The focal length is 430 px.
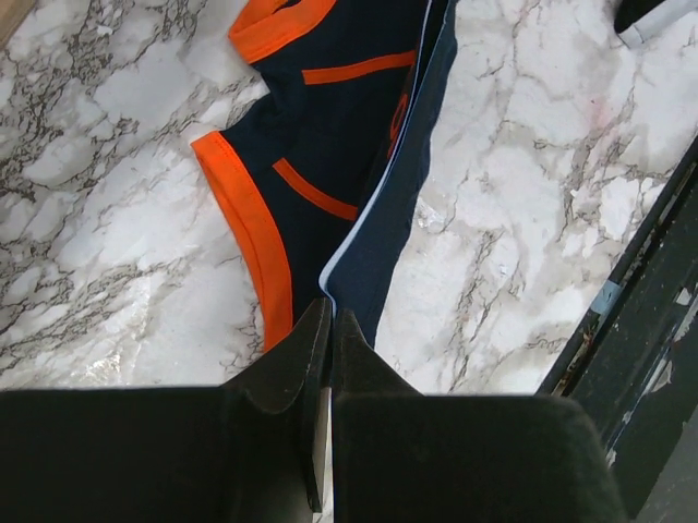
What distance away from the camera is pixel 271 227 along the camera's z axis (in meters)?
0.280

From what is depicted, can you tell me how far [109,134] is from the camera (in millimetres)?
258

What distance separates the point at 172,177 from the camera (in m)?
0.268

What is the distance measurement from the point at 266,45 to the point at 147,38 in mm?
73

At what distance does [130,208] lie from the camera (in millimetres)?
262

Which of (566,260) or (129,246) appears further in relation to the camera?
(566,260)

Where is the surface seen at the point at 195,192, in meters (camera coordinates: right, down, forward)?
(-0.100, -0.048, 0.272)

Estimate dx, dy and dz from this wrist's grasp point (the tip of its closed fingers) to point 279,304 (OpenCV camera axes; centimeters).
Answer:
(-4.1, 0.6, 13.3)

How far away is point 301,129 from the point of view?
11.35 inches

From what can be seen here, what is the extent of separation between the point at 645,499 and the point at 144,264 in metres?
0.455

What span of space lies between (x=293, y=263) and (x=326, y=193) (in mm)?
53

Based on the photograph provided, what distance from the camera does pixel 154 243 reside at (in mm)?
266

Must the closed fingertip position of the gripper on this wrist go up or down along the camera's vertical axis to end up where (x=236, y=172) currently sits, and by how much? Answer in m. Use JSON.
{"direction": "up", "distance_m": 0.079}

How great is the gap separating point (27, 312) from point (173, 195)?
0.107m

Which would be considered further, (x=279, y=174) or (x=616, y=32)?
(x=616, y=32)

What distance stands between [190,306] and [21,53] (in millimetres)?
175

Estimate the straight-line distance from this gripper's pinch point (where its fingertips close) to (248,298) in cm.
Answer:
14.7

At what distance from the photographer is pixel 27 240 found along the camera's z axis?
0.247 meters

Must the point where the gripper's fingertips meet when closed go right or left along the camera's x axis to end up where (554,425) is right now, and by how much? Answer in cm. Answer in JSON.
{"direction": "right", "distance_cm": 2.1}

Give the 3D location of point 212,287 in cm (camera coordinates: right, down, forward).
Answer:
(-9.0, 1.3, 27.5)

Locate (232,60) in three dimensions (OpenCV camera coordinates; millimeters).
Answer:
(-78, -135, 278)

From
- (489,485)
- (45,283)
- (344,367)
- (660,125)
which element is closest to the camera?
(489,485)

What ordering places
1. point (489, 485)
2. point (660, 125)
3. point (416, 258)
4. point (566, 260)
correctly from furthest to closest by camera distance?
point (660, 125) > point (566, 260) > point (416, 258) > point (489, 485)

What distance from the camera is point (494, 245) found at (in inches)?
13.14

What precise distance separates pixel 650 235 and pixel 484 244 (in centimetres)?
17.2

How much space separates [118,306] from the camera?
0.854 feet

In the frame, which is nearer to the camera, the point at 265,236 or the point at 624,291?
the point at 265,236
